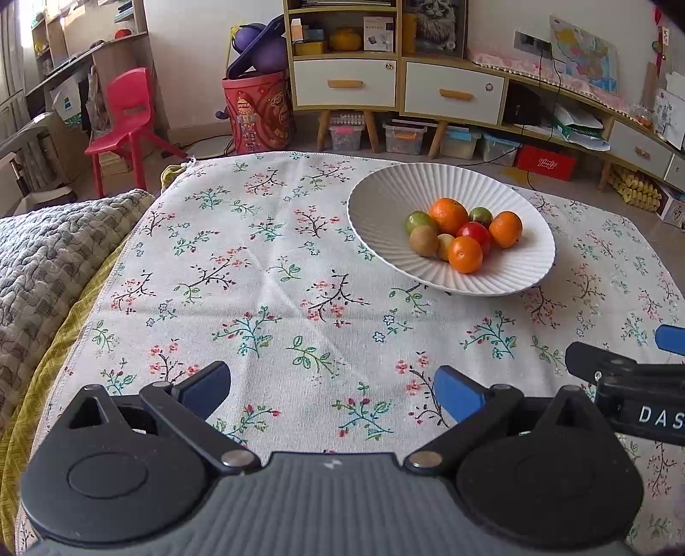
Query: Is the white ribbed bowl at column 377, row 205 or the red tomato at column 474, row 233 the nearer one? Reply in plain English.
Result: It's the red tomato.
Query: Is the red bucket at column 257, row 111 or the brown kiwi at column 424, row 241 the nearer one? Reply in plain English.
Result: It's the brown kiwi.
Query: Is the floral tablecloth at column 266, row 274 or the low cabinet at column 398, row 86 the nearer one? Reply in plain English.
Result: It's the floral tablecloth.
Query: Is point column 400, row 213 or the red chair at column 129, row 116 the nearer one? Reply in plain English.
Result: It's point column 400, row 213.
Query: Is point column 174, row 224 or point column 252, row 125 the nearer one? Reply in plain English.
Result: It's point column 174, row 224.
